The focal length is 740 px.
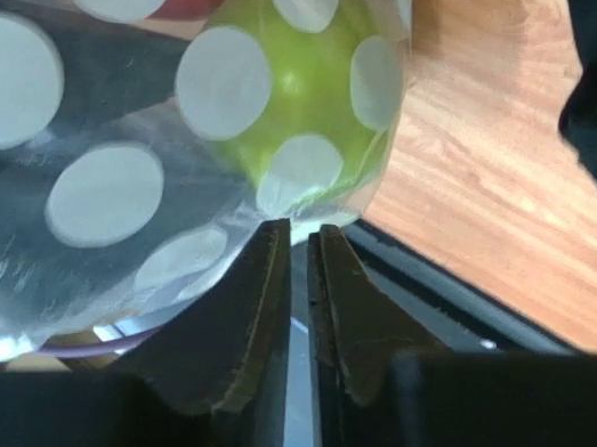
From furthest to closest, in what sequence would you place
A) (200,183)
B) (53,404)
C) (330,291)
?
(200,183), (330,291), (53,404)

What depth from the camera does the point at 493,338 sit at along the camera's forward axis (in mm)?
382

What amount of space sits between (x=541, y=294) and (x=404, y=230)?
0.07 meters

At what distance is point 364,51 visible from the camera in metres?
0.21

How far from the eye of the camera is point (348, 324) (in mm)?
94

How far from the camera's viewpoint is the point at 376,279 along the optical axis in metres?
0.42

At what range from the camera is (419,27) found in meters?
0.27

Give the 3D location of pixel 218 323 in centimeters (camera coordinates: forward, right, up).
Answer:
(9.4, -1.0, -1.2)

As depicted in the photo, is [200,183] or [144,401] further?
[200,183]

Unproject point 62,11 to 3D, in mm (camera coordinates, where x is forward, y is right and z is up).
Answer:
(143, -47, 42)

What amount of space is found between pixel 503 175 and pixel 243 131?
14.5cm

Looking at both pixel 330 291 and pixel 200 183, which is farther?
pixel 200 183

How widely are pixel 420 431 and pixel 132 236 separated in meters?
0.13

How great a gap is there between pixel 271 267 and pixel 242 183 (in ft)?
0.21

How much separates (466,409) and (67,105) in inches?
5.04

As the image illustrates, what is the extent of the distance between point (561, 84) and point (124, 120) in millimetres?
151

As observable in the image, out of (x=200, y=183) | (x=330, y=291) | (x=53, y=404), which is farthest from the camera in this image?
(x=200, y=183)

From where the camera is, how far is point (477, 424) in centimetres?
3.3

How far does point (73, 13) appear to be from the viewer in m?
0.14

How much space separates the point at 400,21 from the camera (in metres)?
0.23

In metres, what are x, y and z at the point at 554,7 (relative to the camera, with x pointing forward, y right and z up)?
(0.220, 0.078, 0.066)

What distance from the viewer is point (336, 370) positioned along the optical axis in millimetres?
80
